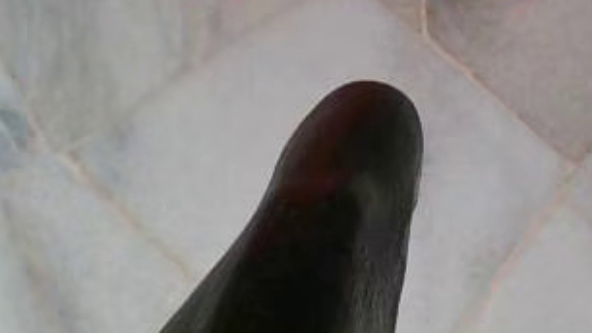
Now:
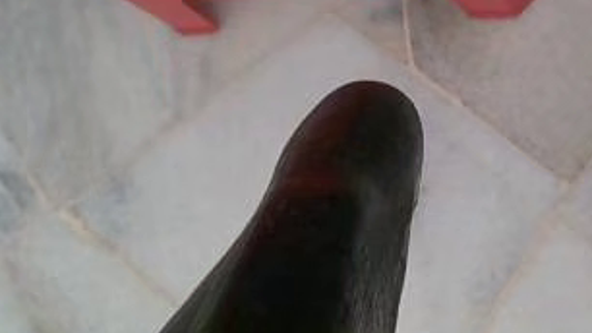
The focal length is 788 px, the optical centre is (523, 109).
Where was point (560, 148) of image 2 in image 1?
[568, 128]
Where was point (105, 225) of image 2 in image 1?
[104, 171]
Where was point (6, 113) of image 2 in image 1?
[11, 51]
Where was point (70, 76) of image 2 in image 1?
[78, 18]
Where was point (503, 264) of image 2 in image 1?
[503, 240]
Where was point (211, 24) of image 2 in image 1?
out of view
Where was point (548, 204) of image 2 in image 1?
[552, 183]
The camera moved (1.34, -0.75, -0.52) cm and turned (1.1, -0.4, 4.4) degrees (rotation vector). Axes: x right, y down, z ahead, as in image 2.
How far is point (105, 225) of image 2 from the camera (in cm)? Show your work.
Same point in image 1: (104, 171)
Lens distortion: small
With the camera's turn undone = (104, 171) rotated by (-1.1, 0.4, -4.4) degrees = (117, 218)
Disparity in x = 117 - 105 = 12 px
Pixels from centre = 117 - 523 = -406 px
Depth = (focal length * move right - pixels from centre * move ahead) / disparity = (788 * 1.34 - (-406) * (-0.52)) / 12 = (1055.92 - 211.12) / 12 = 844.8 / 12 = 70.4 cm
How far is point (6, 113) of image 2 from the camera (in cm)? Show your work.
Same point in image 1: (11, 51)
Lens distortion: small
With the camera's turn undone = (11, 51) rotated by (-1.1, 0.4, -4.4) degrees = (17, 105)
Disparity in x = 17 - 6 = 11 px
Pixels from centre = 17 - 523 = -506 px
Depth = (focal length * move right - pixels from centre * move ahead) / disparity = (788 * 1.34 - (-506) * (-0.52)) / 11 = (1055.92 - 263.12) / 11 = 792.8 / 11 = 72.1 cm
